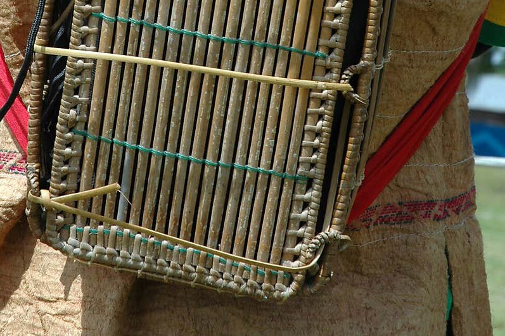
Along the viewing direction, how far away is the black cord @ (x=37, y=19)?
The black cord @ (x=37, y=19) appears at a camera distance of 1.2 m.
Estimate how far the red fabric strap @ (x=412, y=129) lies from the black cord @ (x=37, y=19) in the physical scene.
The distance separating the black cord @ (x=37, y=19) and the red fabric strap @ (x=412, y=129) is roughly 0.4 m.
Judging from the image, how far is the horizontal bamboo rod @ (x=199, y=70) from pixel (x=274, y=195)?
Measured point to point, the horizontal bamboo rod @ (x=199, y=70) and pixel (x=274, y=195) are 0.1 m apart.
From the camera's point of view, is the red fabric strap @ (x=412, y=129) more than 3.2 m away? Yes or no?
no
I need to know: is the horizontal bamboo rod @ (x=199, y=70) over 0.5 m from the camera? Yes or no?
yes
